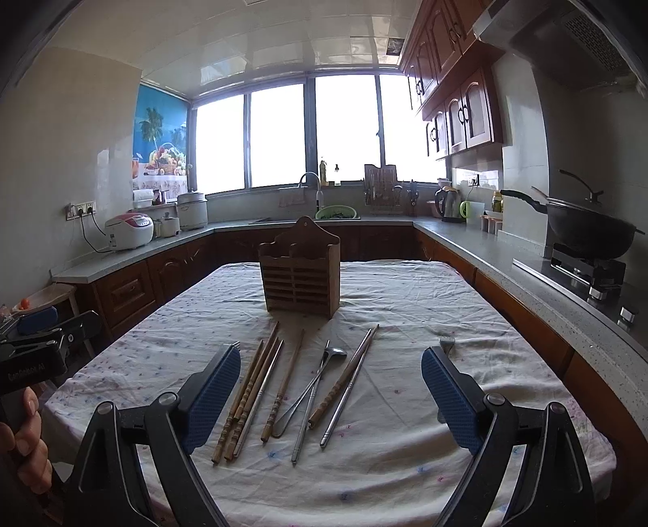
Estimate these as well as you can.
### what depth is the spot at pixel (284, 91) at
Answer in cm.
About 199.4 cm

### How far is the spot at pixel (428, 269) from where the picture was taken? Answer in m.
About 0.719 m

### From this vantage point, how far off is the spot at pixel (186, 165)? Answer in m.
About 2.193 m

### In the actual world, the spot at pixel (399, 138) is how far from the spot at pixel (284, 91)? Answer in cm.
About 125.9 cm

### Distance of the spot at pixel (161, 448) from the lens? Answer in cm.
About 4.4 cm

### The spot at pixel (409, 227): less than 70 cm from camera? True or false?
False

